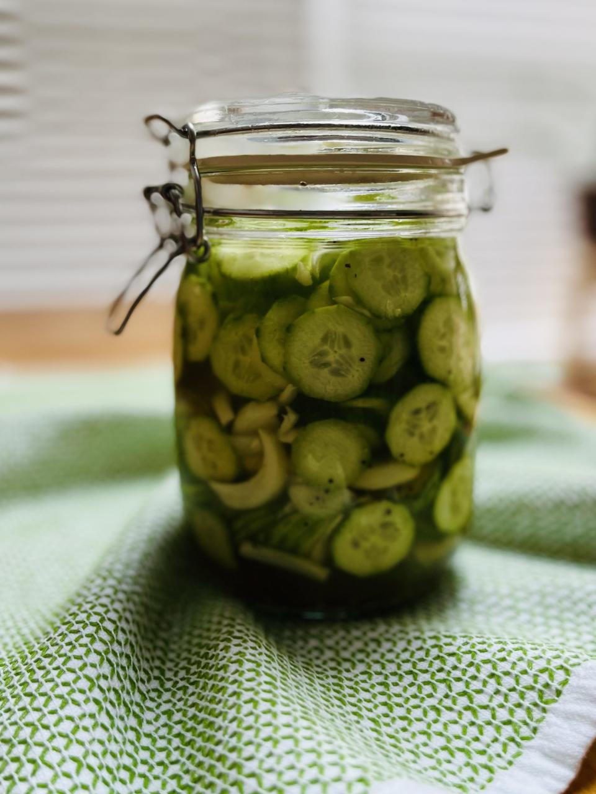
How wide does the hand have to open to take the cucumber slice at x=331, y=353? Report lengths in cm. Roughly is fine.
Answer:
The cucumber slice at x=331, y=353: about 3 centimetres.
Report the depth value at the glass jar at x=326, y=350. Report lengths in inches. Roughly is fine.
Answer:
I'd estimate 16 inches.
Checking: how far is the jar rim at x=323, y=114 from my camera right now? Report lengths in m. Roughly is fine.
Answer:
I'd say 0.41 metres.
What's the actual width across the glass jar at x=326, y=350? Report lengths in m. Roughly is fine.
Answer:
Approximately 0.10 metres.
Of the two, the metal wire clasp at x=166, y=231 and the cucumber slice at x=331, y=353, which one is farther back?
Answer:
The farther one is the metal wire clasp.
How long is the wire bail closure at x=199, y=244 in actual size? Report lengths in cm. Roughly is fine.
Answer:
14 centimetres, roughly.
